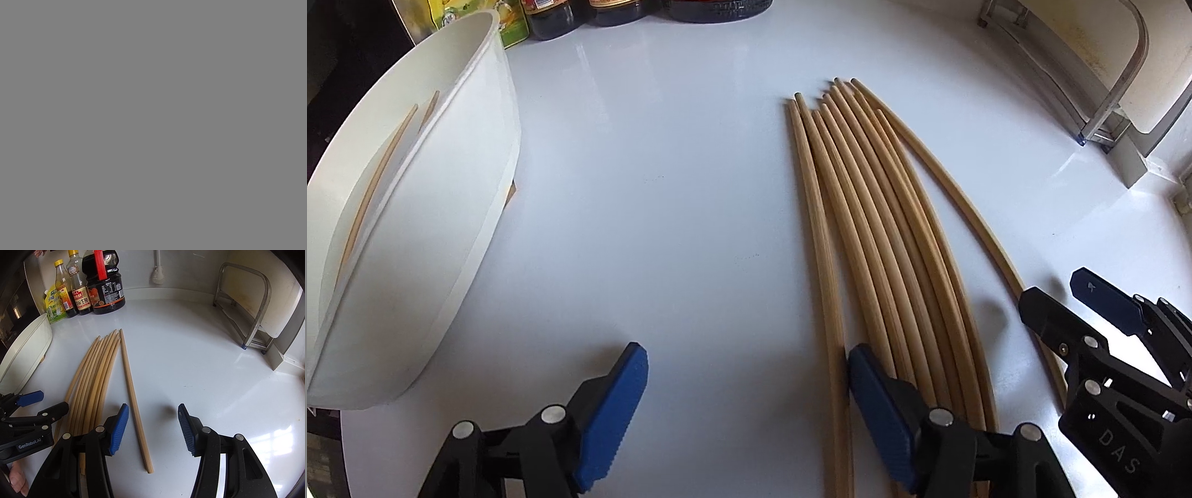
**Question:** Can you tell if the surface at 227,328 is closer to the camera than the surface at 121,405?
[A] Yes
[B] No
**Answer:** B

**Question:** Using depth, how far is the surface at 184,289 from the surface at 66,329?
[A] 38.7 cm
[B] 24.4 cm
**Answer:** A

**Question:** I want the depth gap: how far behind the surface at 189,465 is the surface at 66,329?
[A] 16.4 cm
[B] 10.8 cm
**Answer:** A

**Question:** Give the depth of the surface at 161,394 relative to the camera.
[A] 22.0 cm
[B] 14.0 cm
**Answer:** B

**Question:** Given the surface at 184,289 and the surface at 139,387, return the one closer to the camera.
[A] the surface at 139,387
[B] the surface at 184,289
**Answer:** A

